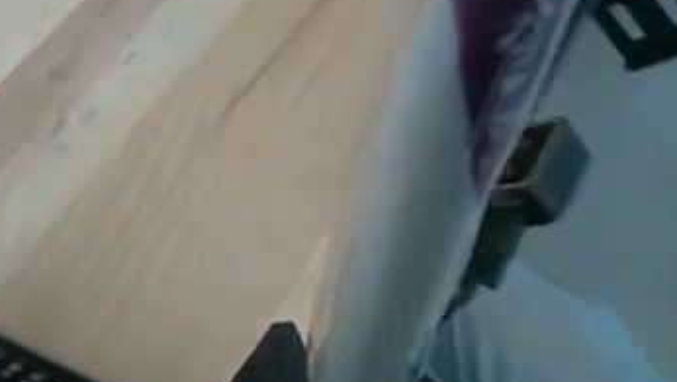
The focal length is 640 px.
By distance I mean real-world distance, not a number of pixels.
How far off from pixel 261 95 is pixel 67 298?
120 mm

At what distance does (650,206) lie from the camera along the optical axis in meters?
1.820

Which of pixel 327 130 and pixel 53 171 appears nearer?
pixel 53 171

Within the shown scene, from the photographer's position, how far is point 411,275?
6.5 cm

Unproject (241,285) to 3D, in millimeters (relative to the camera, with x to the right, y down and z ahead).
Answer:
(-41, 40, 262)

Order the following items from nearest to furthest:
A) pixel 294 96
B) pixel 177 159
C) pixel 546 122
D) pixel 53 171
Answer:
pixel 53 171, pixel 177 159, pixel 294 96, pixel 546 122

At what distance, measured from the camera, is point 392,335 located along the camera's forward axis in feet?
0.225

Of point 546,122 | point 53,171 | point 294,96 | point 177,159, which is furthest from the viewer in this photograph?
point 546,122

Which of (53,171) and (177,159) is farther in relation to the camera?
(177,159)

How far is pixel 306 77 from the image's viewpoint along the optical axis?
295 millimetres

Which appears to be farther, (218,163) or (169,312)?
(218,163)

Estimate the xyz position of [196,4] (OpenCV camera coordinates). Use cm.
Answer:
(-6.1, -7.9, 26.9)

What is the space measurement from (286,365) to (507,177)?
241 millimetres

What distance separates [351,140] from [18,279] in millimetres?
160

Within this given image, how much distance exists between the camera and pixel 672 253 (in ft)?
6.051

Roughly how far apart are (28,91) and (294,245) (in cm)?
12.5

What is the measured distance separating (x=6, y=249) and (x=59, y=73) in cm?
7.0

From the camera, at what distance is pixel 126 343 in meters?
0.232

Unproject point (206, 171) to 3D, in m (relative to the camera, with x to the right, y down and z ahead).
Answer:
(-0.055, -0.008, 0.261)

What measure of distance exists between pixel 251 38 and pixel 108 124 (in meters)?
0.077

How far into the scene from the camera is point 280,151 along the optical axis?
0.282 m

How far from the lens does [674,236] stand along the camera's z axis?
1861mm

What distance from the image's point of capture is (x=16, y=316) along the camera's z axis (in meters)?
0.211
